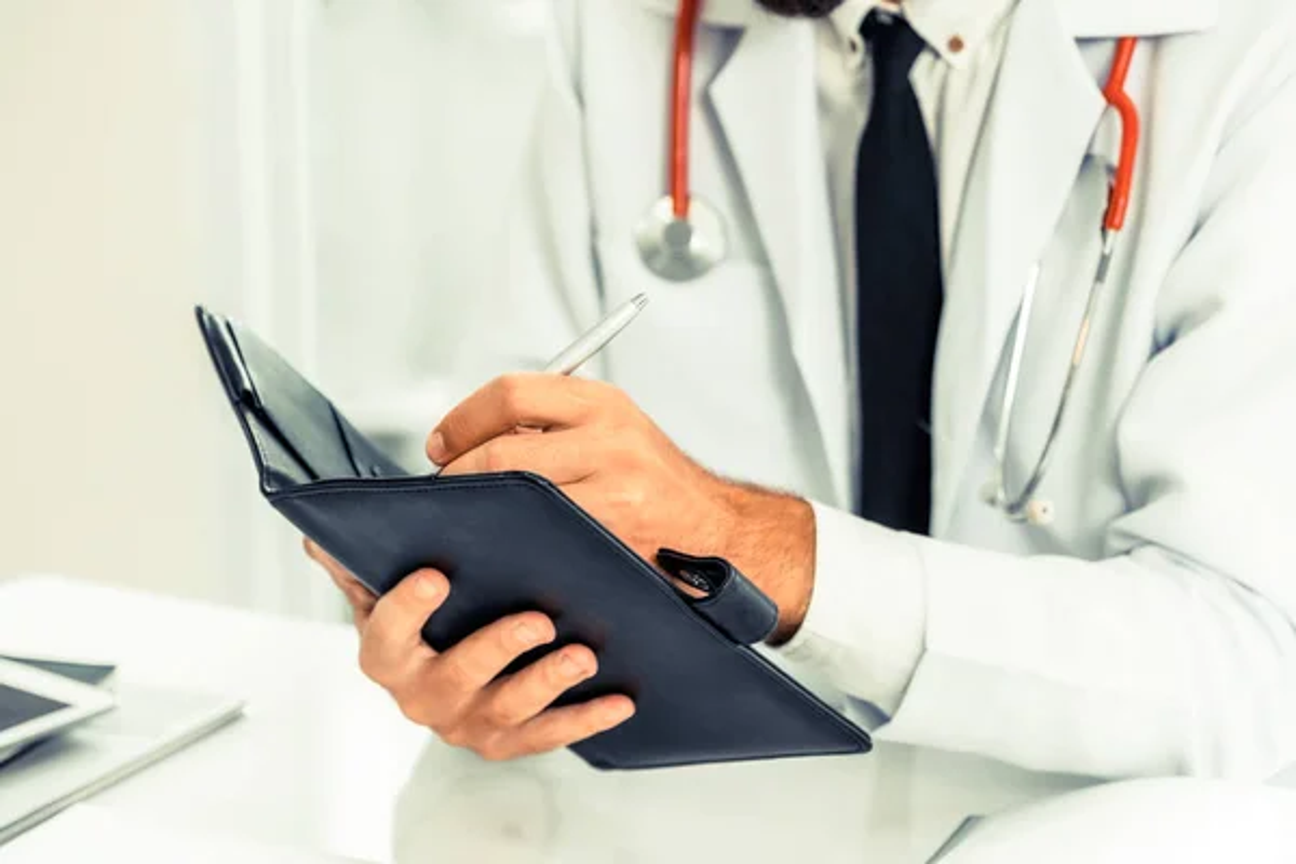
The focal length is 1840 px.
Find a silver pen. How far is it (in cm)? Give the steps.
Pixel: (590, 342)
Edge pixels: (433, 471), (646, 294)
Size in the image = √((646 − 433)² + (471 − 294)²) = 277 px
Actual size ≈ 12.3 cm
Depth = focal length × actual size / size in the image = 1840 × 12.3 / 277 = 81.7 cm
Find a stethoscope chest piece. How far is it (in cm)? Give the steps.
Pixel: (681, 240)
Edge pixels: (636, 240), (726, 238)
Size in the image = √((726 − 636)² + (240 − 238)²) = 90 px
Actual size ≈ 5.2 cm
Depth = focal length × actual size / size in the image = 1840 × 5.2 / 90 = 106.3 cm
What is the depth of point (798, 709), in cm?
72.1
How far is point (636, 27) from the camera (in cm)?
108.4
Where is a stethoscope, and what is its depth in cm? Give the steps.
Pixel: (1111, 236)
Edge pixels: (1011, 517), (1137, 42)
Size in the image = √((1137 − 1011)² + (517 − 42)²) = 491 px
Actual size ≈ 25.9 cm
Depth = focal length × actual size / size in the image = 1840 × 25.9 / 491 = 97.1 cm
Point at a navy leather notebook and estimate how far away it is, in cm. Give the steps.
Pixel: (530, 569)
Edge pixels: (199, 322), (867, 750)
Size in the image = √((867 − 199)² + (750 − 322)²) = 793 px
Actual size ≈ 30.7 cm
Depth = focal length × actual size / size in the image = 1840 × 30.7 / 793 = 71.2 cm
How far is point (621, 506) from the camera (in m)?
0.770
